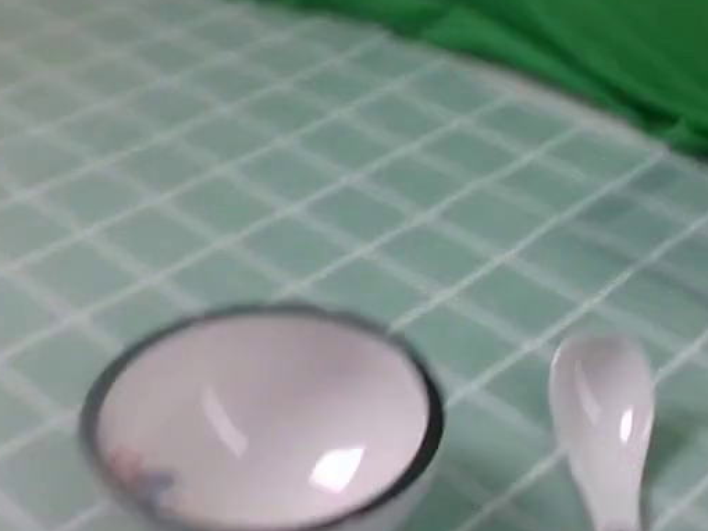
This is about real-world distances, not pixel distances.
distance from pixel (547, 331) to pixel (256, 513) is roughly 6.2 in
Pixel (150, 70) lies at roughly 27.2 in from the camera.
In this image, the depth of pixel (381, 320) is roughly 20.2 in.
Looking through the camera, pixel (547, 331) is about 19.8 in away.
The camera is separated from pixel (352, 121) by 25.3 in.
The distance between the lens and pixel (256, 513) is 15.8 in.
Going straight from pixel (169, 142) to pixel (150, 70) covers 3.1 in.
